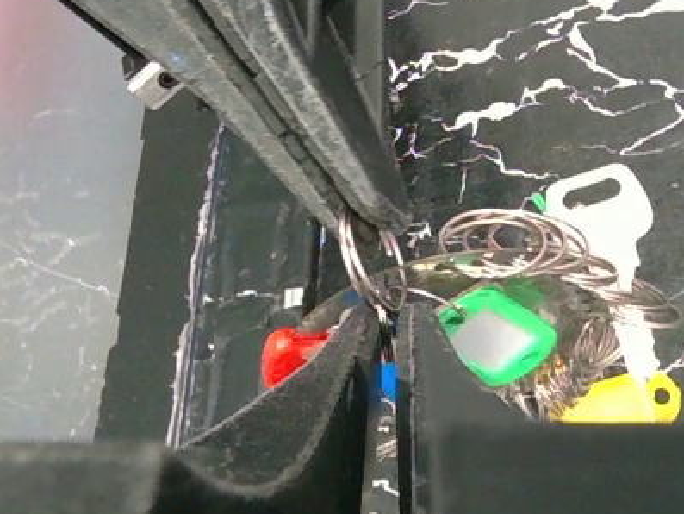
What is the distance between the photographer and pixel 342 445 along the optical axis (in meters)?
0.087

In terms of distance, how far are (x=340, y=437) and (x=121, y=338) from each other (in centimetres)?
34.3

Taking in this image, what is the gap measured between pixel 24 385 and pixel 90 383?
52mm

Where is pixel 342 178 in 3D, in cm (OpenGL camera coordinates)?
(0.0, 1.5, -13.9)

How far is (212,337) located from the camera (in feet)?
1.244

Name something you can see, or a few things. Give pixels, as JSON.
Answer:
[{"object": "blue key", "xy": [385, 378]}]

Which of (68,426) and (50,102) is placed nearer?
(68,426)

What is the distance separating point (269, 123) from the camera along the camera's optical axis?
0.461ft

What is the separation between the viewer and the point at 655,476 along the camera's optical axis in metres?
0.032

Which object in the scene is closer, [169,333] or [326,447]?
[326,447]

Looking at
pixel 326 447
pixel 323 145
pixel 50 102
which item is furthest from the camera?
pixel 50 102

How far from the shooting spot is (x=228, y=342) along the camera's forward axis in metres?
0.374

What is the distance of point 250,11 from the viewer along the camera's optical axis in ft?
0.444

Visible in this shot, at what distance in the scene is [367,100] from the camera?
0.531 ft

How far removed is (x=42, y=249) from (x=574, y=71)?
0.329 meters

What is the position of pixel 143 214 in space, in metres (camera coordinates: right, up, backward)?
(-0.109, 0.024, -0.431)

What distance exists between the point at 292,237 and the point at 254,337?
0.169 ft

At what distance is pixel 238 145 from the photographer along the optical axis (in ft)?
1.349
